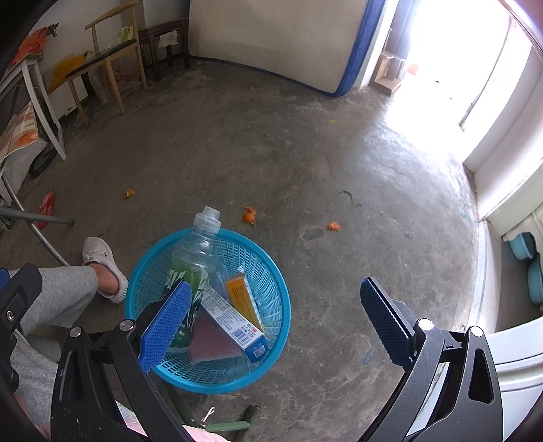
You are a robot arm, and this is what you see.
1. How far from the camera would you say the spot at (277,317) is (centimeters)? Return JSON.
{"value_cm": 29}
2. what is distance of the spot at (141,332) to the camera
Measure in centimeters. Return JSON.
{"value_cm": 6}
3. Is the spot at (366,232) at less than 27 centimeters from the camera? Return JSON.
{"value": false}
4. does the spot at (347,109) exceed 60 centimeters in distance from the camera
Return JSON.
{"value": true}
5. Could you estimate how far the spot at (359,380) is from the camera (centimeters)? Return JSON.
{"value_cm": 39}
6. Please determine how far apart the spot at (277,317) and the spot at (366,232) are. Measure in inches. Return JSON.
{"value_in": 17}
